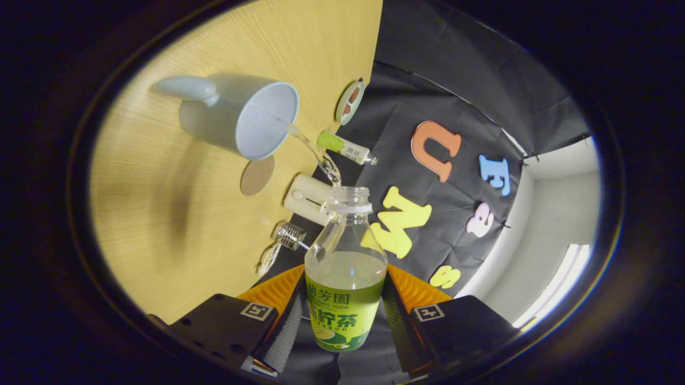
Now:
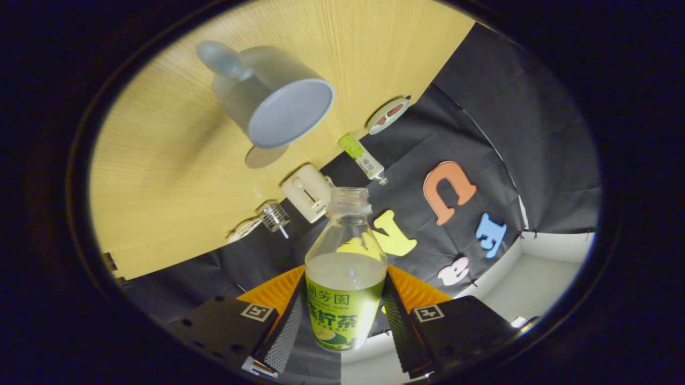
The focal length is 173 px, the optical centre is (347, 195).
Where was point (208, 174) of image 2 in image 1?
[212, 215]
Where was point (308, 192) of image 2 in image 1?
[311, 199]
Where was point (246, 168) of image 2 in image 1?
[244, 197]
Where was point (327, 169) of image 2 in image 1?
[319, 171]
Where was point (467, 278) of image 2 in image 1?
[497, 222]
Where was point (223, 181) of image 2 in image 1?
[229, 217]
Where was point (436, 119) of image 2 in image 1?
[393, 89]
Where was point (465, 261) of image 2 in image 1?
[486, 206]
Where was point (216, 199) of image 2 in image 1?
[230, 237]
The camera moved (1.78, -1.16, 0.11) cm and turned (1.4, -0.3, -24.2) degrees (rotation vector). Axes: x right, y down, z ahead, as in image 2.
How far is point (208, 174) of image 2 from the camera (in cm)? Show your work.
Match in image 1: (212, 215)
Lens distortion: too large to triangulate
Depth by eye: about 23.3 cm
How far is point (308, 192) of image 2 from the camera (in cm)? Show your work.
Match in image 1: (311, 199)
Lens distortion: small
Corrected for the turn = (311, 199) rotated by (-1.4, 0.3, 24.2) degrees = (313, 188)
Disparity in x = 313 - 308 = 5 px, too small to triangulate
Depth by eye: about 48.2 cm
